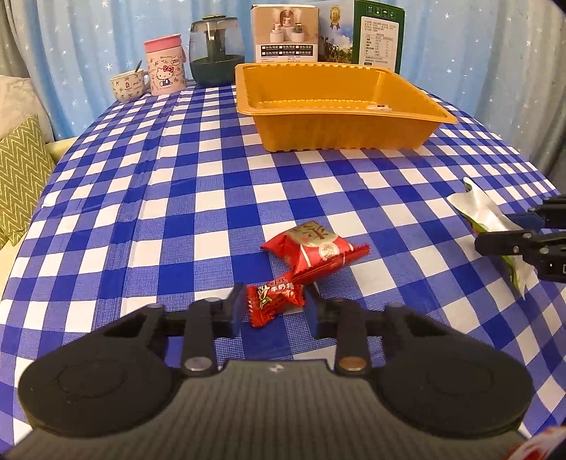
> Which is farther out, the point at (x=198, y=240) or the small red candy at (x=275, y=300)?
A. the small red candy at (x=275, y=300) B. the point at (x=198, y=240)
B
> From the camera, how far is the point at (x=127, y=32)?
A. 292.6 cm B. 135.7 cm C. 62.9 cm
C
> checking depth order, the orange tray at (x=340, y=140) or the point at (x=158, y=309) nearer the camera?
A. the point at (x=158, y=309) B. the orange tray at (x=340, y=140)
A
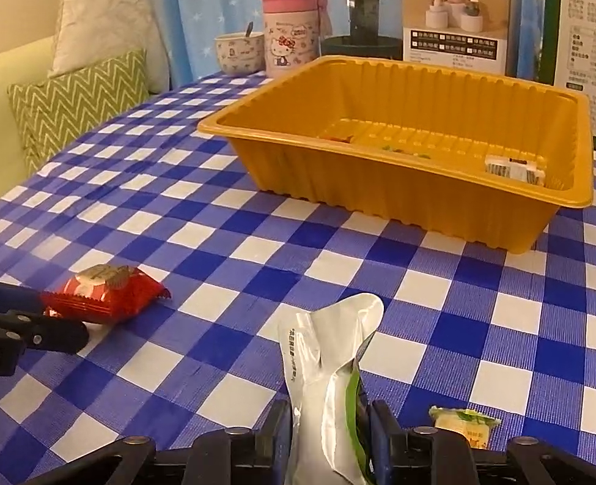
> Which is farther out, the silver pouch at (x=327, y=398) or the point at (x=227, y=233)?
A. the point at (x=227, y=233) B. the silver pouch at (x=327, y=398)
A
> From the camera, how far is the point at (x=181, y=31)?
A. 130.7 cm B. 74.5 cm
A
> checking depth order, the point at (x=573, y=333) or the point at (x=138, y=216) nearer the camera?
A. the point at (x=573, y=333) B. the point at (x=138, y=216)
A
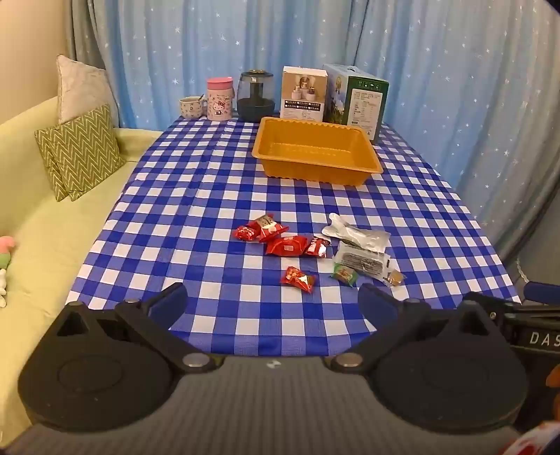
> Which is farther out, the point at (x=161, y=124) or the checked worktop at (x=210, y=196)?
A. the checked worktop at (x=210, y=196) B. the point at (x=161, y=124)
B
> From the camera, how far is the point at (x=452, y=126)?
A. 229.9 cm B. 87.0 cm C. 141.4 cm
B
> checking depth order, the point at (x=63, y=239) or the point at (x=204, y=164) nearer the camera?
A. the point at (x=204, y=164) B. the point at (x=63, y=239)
A
